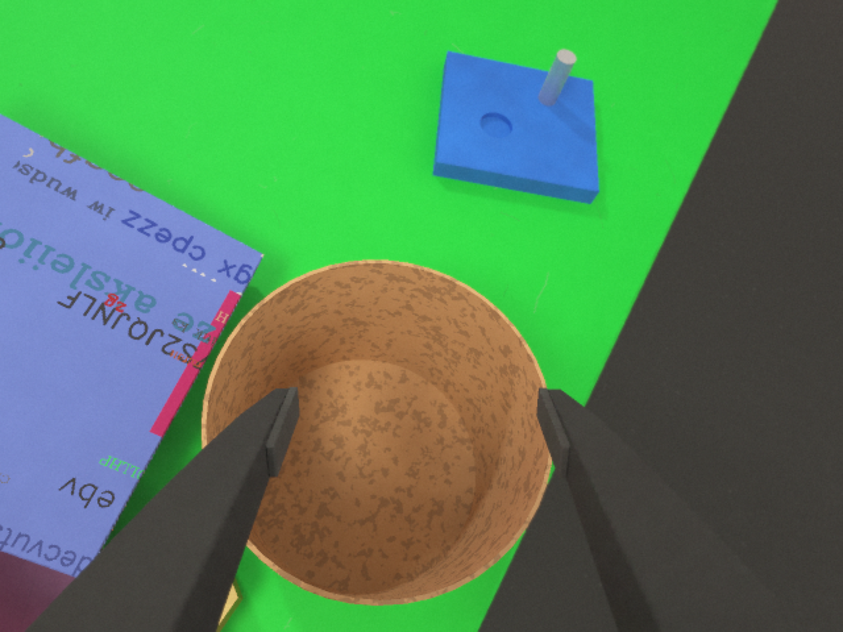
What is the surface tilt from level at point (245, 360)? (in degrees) 89
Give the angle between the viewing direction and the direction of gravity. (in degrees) 28
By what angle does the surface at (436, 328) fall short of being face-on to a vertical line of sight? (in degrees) 88
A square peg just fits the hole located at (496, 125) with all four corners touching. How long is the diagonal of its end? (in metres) 0.019
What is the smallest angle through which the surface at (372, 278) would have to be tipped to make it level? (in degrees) 90
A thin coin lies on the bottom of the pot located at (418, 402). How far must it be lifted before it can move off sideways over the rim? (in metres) 0.081
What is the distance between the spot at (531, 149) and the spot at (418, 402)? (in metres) 0.167
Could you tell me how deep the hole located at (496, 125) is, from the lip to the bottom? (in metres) 0.004
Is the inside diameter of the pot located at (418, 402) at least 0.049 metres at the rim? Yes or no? yes
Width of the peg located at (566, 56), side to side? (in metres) 0.011
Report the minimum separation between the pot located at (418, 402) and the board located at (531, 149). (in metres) 0.119
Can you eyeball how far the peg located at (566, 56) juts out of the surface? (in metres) 0.032
